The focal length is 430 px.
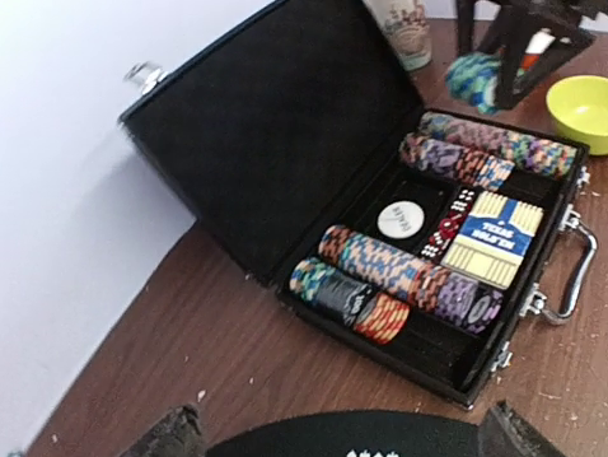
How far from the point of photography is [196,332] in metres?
0.441

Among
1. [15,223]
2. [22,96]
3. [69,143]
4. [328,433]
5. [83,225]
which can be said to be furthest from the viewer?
[83,225]

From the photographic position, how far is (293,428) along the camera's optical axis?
336mm

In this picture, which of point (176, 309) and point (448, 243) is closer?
point (448, 243)

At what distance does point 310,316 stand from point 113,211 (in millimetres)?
277

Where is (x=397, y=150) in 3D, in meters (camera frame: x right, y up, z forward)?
(0.102, 0.085, 0.456)

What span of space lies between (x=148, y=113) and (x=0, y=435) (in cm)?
43.7

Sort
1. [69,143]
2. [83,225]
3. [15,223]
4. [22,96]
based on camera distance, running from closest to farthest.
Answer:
1. [22,96]
2. [15,223]
3. [69,143]
4. [83,225]

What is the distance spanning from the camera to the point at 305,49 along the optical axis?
40.8 centimetres

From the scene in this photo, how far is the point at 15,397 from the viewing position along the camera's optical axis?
0.415 meters

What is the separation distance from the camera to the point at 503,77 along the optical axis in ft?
0.769

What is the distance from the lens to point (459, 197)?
406 millimetres

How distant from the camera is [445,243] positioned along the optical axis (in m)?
0.377

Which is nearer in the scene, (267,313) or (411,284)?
(411,284)

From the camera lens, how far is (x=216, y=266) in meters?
0.494

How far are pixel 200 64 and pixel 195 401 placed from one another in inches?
12.31

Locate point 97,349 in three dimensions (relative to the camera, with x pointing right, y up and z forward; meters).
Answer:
(-0.257, -0.150, 0.476)

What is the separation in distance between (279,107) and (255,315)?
207 mm

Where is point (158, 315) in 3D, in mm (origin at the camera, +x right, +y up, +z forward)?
(-171, -102, 478)

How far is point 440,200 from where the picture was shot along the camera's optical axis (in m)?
0.430

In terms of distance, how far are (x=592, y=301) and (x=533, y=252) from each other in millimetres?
70

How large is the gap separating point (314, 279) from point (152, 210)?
0.256m

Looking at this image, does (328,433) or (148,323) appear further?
(148,323)
